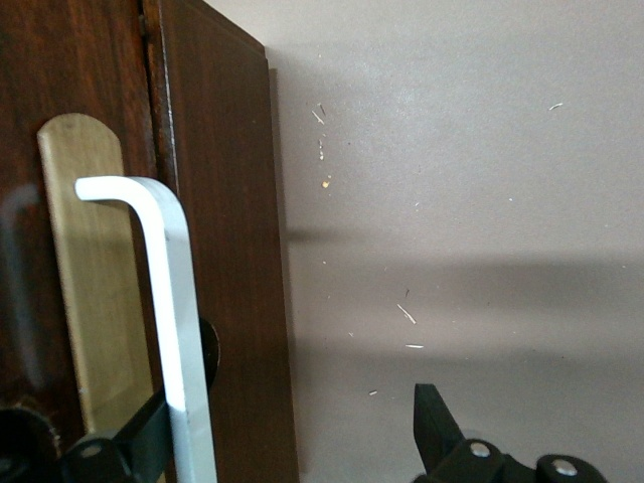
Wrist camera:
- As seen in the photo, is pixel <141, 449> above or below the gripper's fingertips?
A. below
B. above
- A
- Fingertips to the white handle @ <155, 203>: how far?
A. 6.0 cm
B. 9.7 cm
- B
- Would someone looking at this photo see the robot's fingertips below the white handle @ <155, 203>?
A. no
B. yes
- B
